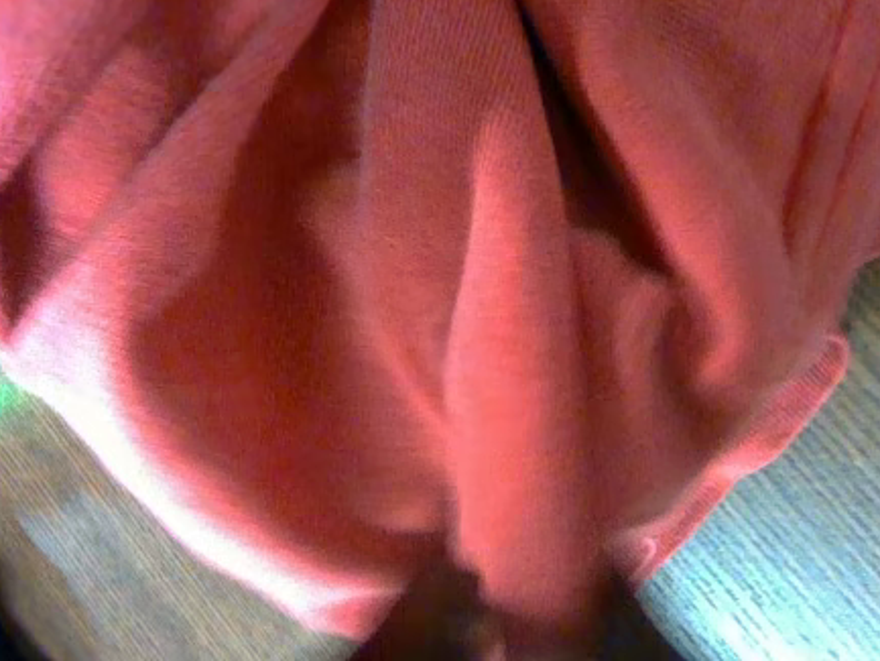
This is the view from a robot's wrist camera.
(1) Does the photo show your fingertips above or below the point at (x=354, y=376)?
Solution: below
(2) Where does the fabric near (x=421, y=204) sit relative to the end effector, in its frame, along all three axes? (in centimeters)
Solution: 1.2 centimetres left; 4.7 centimetres up; 0.8 centimetres forward
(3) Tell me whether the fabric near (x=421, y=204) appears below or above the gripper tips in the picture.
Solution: above
